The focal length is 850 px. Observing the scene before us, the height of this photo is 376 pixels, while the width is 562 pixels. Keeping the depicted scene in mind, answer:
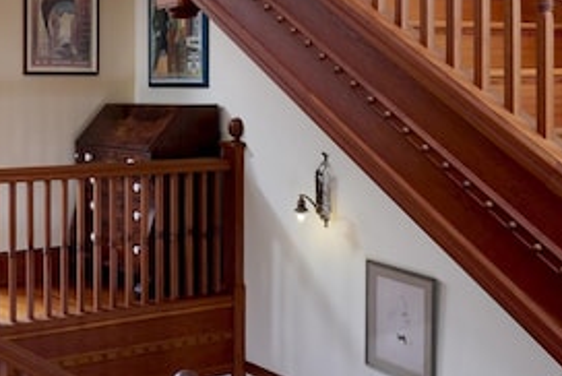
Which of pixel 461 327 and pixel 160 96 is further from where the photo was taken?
pixel 160 96

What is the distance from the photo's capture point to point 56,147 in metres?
5.68

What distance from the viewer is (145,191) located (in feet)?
14.8

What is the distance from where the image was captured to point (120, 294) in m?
5.02

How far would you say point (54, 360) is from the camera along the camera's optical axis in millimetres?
4335

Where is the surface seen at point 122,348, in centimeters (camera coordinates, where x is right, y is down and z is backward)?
(-85, 86, -462)

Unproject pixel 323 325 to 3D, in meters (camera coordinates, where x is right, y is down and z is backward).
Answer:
(0.21, 0.75, -4.94)

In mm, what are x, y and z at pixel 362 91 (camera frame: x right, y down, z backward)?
(226, -274, -2479)

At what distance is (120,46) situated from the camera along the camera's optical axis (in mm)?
5968

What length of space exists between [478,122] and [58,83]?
400cm

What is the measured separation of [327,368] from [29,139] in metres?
2.38

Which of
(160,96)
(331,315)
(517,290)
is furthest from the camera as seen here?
(160,96)

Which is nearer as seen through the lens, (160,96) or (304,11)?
(304,11)

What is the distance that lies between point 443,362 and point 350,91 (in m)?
2.20

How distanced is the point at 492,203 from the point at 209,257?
3.11 m

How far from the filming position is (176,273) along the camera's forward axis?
484cm

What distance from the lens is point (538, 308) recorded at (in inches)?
87.2

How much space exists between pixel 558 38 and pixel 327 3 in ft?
4.02

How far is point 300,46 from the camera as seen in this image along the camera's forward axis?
2637 millimetres

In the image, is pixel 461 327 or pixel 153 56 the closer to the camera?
pixel 461 327

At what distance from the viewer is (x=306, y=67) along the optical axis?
264 centimetres

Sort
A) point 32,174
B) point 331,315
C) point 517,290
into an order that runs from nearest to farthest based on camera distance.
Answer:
point 517,290 → point 32,174 → point 331,315

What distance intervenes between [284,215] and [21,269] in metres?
1.85
